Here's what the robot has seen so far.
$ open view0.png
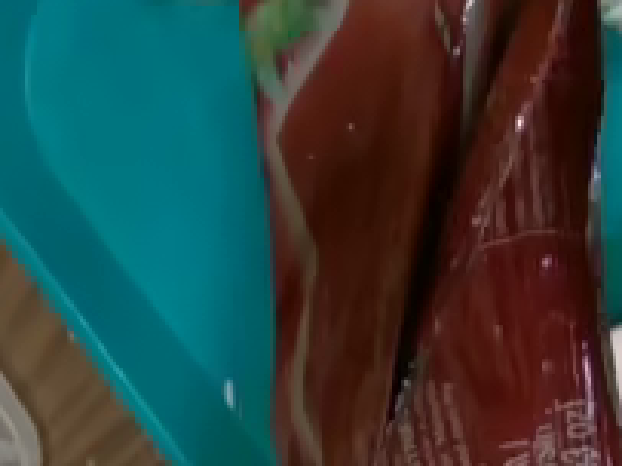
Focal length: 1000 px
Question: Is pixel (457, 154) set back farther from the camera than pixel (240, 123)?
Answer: No

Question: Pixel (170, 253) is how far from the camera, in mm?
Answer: 253 mm

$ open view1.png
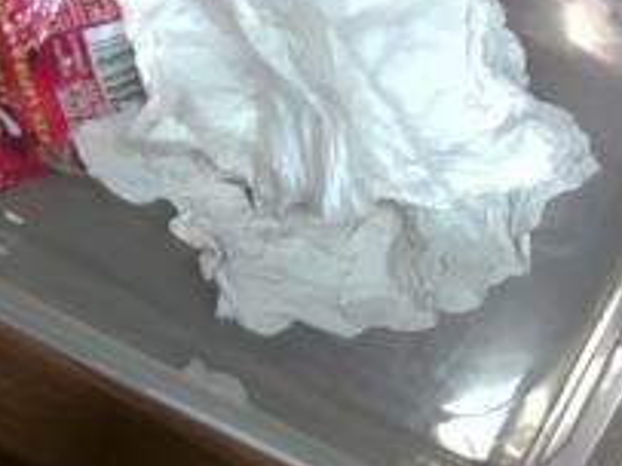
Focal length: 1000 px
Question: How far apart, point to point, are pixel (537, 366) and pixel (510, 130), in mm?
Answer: 76 mm

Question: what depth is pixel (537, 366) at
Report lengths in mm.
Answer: 315 mm

